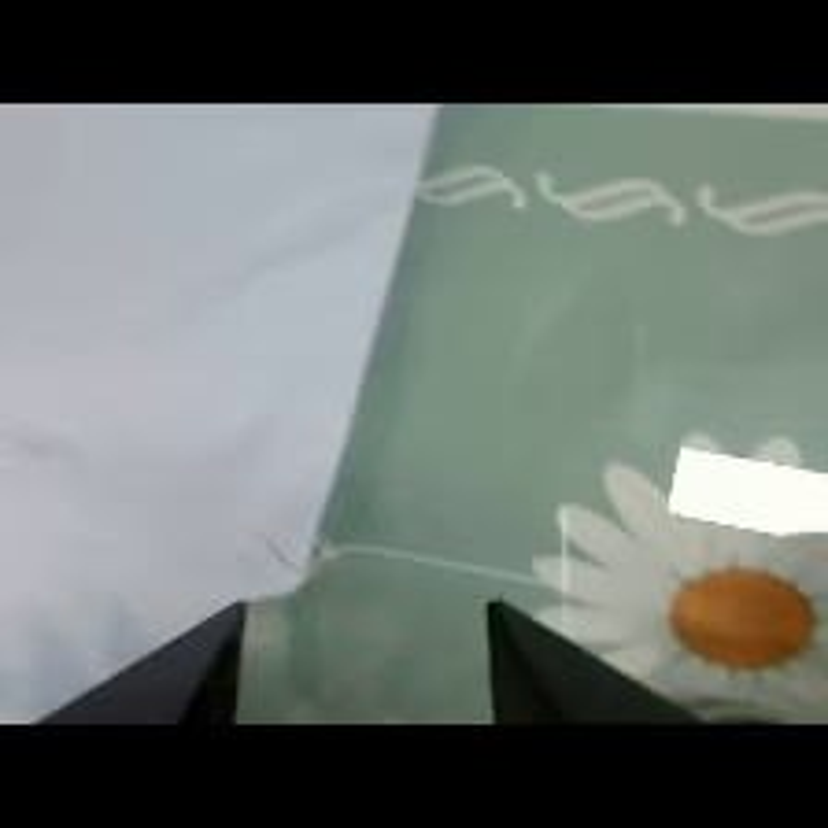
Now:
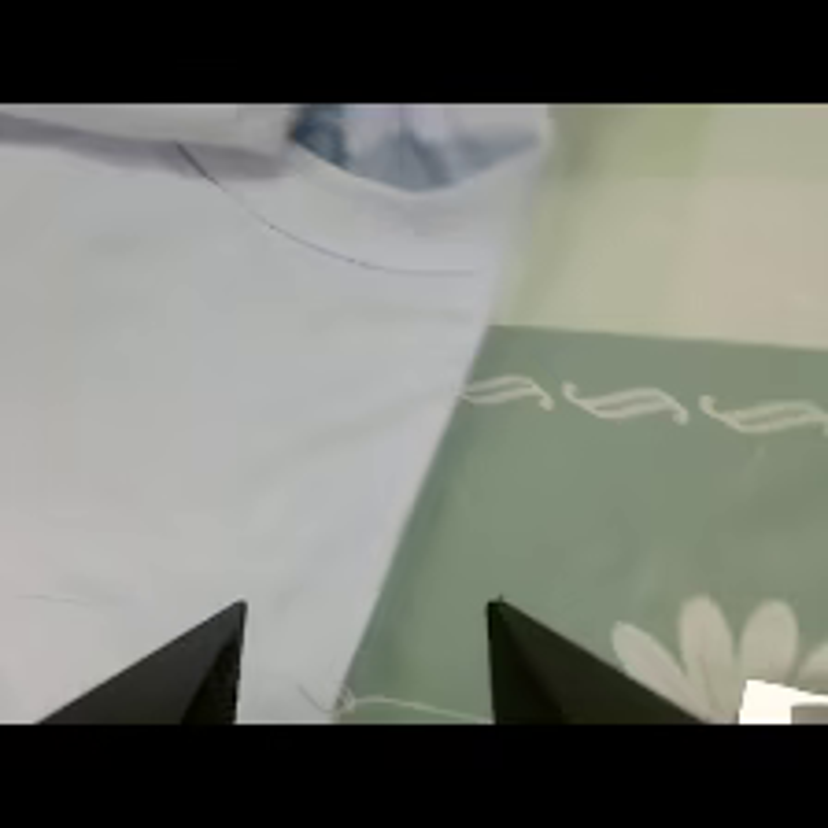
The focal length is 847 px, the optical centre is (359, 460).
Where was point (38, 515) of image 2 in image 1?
out of view
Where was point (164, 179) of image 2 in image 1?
out of view
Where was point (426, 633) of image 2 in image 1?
[401, 469]
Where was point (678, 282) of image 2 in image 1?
out of view
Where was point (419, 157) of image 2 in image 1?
out of view
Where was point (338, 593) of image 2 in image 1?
[304, 432]
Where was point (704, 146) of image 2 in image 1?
out of view
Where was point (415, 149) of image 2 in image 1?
out of view
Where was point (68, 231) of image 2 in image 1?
out of view
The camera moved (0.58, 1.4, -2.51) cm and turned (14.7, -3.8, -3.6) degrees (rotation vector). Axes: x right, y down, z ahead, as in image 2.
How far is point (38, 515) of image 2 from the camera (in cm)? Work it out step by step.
In image 1: out of view, so can't triangulate
Estimated depth ≈ 33.1 cm
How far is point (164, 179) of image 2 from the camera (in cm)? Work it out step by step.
In image 1: out of view, so can't triangulate
Estimated depth ≈ 25.9 cm
